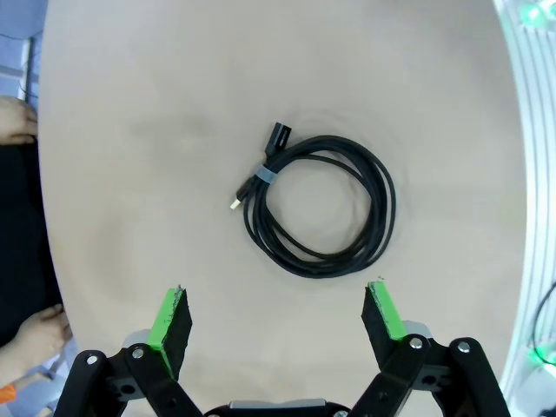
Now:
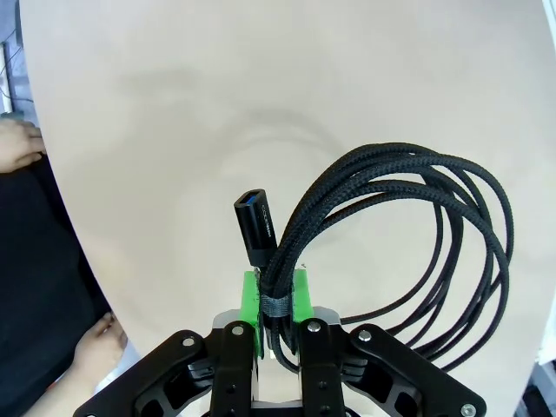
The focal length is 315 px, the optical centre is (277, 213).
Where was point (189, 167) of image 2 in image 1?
[147, 161]
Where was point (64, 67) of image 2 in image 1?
[68, 58]
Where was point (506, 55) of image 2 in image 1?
[459, 89]
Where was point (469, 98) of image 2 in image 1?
[415, 127]
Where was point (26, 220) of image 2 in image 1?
[4, 189]
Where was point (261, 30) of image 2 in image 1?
[228, 49]
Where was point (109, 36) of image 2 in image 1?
[109, 39]
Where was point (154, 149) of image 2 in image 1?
[121, 141]
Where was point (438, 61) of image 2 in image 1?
[385, 89]
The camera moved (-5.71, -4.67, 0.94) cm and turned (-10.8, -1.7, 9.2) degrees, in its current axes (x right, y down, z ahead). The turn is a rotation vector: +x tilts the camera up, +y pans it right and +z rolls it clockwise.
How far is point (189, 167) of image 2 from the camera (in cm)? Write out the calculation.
Match in image 1: (147, 161)
Lens distortion: too large to triangulate
Estimated depth ≈ 29.6 cm
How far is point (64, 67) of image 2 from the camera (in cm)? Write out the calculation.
Match in image 1: (68, 58)
Lens distortion: too large to triangulate
Estimated depth ≈ 27.1 cm
